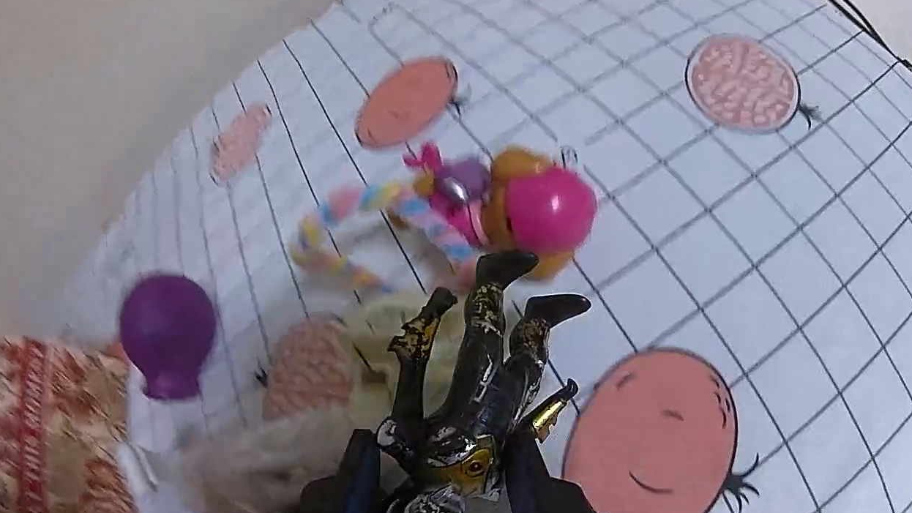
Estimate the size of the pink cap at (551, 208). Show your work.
Physical span: about 2.6 cm
Edge pixels: (542, 173), (562, 250)
Span in pixels = sqrt((562 - 542)^2 + (250 - 173)^2) = 80 px
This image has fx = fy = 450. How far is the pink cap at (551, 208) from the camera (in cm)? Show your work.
Distance = focal length * physical span / span in pixels = 450 * 2.6 / 80 = 14.6 cm
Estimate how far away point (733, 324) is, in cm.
13.0
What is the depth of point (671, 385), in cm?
13.4
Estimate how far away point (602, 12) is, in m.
0.190
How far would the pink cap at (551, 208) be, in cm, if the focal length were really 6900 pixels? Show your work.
Distance = focal length * physical span / span in pixels = 6900 * 2.6 / 80 = 224.2 cm
